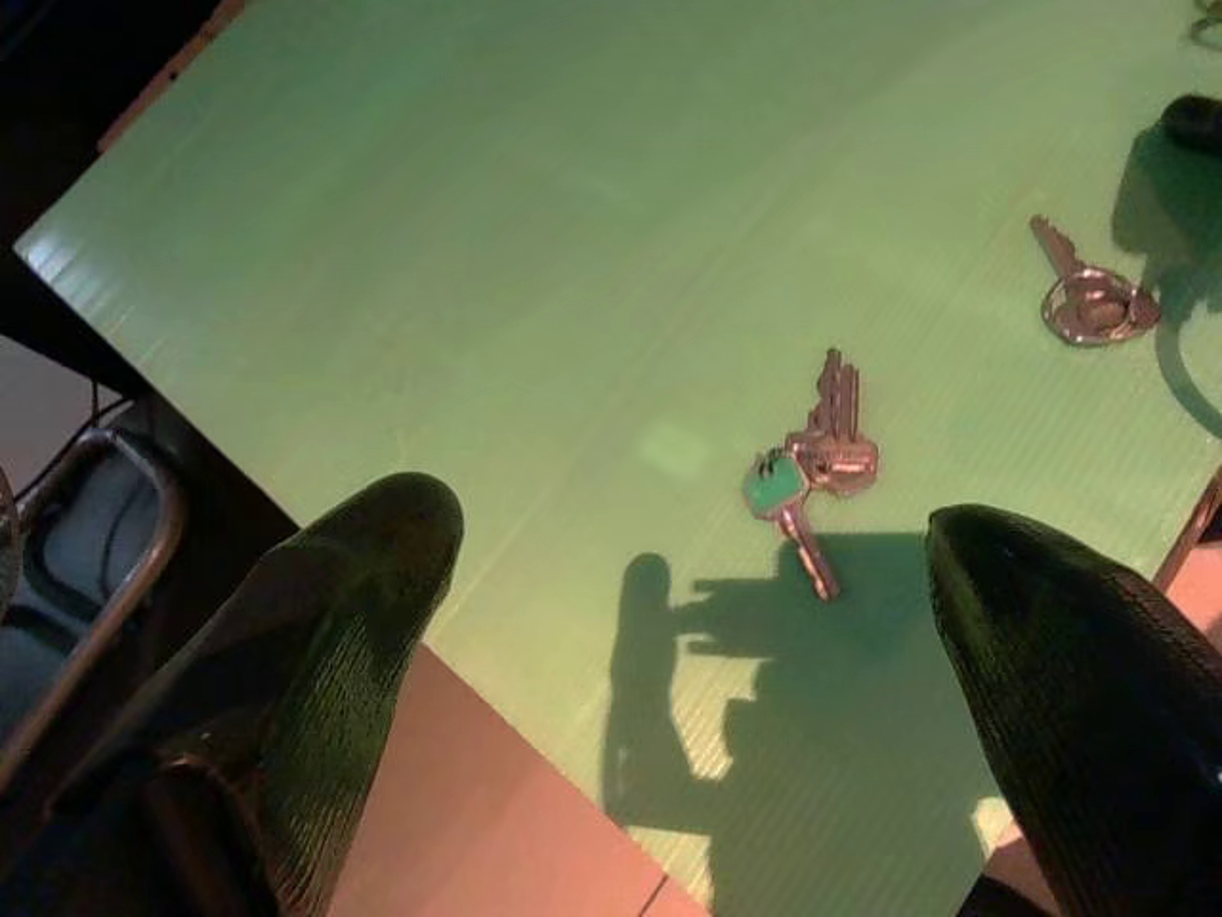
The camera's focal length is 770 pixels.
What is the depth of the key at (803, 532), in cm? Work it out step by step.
Real size ≈ 4.6 cm
Edge pixels: (758, 460), (839, 590)
Size in pixels = sqrt((839 - 758)^2 + (590 - 460)^2) = 153 px
Depth = focal length * real size / size in pixels = 770 * 4.6 / 153 = 23.2 cm
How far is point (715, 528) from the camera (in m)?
0.233
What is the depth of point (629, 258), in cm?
29.2
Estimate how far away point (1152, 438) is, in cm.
20.3
